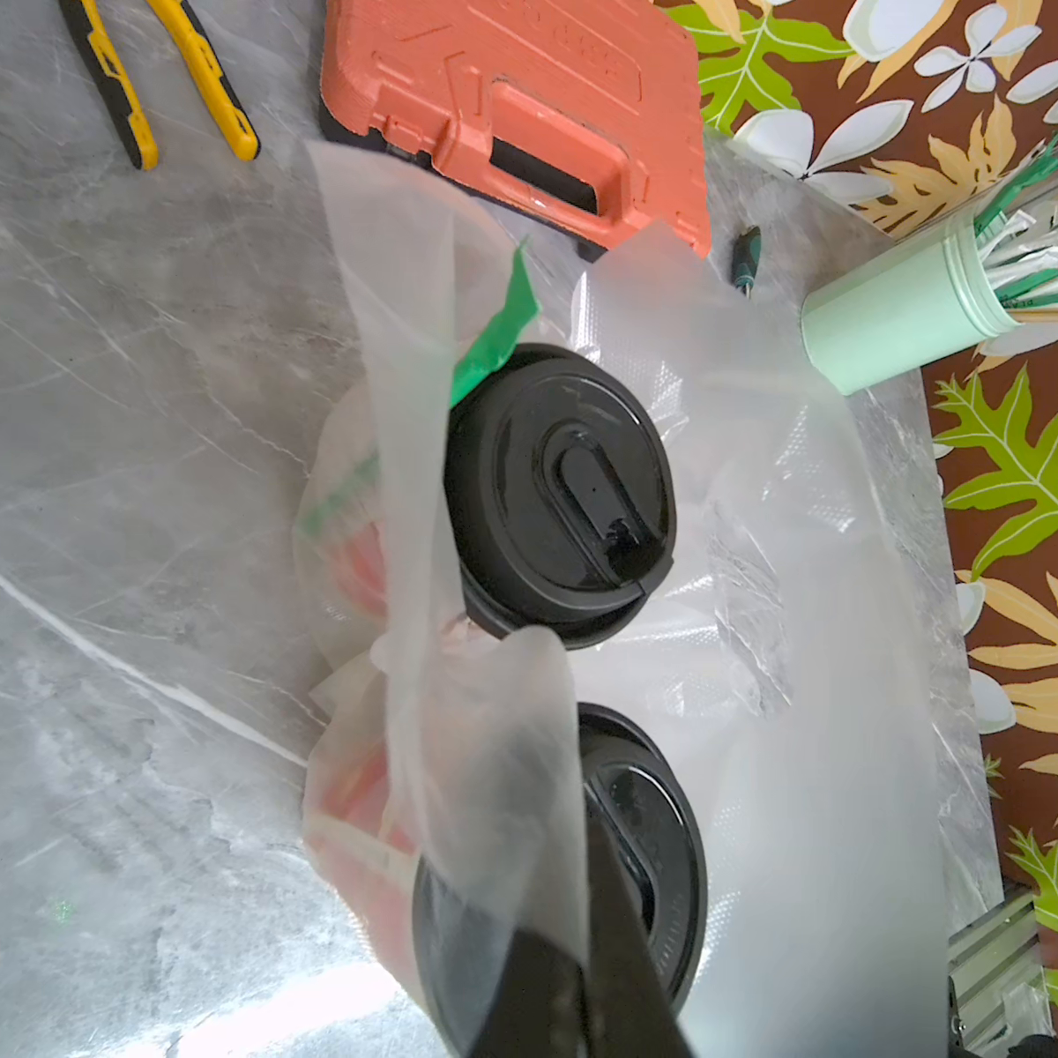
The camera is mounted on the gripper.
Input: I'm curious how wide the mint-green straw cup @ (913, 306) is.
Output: 99mm
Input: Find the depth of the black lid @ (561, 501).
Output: 167mm
